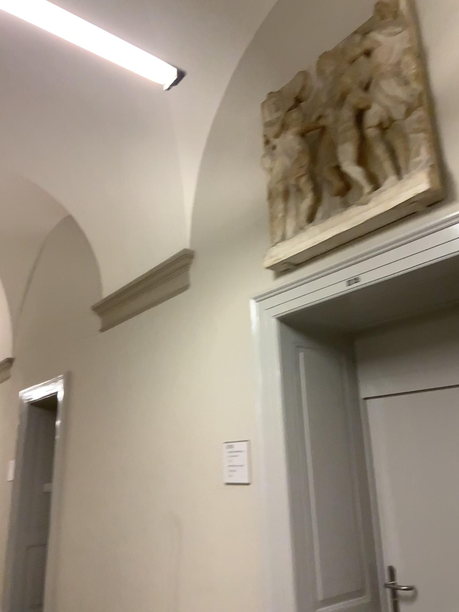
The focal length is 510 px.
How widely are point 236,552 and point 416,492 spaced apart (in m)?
0.97

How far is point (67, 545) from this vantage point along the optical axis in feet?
13.7

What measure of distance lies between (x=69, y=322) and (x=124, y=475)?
1639 mm

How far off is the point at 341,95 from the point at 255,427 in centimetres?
170

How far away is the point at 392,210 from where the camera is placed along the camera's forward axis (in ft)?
6.98

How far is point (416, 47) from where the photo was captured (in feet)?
7.20

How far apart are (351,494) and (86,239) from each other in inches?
128

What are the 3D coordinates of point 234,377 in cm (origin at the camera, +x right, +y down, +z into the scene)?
(3, 44, 289)

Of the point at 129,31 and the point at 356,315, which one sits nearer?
the point at 356,315

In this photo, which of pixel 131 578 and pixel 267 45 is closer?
pixel 267 45

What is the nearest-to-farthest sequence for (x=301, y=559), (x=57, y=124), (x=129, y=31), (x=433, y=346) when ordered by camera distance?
(x=301, y=559) < (x=433, y=346) < (x=129, y=31) < (x=57, y=124)

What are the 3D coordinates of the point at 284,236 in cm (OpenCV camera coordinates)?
(29, -32, 262)

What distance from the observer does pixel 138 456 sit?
3.61m

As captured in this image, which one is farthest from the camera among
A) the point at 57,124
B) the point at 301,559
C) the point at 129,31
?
the point at 57,124

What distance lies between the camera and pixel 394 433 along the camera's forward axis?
8.95 ft

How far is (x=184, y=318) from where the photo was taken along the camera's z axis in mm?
3430

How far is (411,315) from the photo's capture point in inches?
106

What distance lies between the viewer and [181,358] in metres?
3.35

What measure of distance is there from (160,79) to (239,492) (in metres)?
2.00

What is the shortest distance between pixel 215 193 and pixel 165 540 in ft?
7.32

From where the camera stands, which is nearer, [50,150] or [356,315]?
[356,315]

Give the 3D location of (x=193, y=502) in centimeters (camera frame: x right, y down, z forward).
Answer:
(-20, 118, 298)

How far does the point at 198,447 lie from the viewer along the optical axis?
303 centimetres
